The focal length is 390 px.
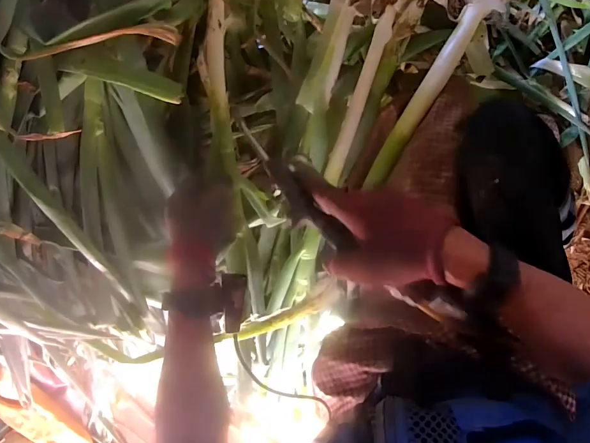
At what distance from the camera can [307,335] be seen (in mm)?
608

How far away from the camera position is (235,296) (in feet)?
1.408

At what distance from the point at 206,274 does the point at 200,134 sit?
0.752 feet

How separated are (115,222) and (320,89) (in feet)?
1.089

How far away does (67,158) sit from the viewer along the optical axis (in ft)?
1.387

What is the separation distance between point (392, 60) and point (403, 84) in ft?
0.132

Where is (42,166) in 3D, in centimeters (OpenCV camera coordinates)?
(-32.4, -6.3, 42.4)

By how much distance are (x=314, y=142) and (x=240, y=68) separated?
0.160m

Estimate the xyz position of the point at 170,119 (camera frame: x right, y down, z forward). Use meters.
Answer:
(-0.169, -0.138, 0.501)

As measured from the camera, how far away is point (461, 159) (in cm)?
42.5

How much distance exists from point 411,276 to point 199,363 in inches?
9.17

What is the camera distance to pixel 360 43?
52.8 cm

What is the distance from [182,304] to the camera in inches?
15.50

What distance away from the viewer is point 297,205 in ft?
1.291

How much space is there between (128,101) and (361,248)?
30.8cm

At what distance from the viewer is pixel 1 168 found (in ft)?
1.124

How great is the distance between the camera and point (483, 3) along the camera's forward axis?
1.440 feet

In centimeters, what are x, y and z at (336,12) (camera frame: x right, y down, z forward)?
(6.7, -29.3, 49.8)
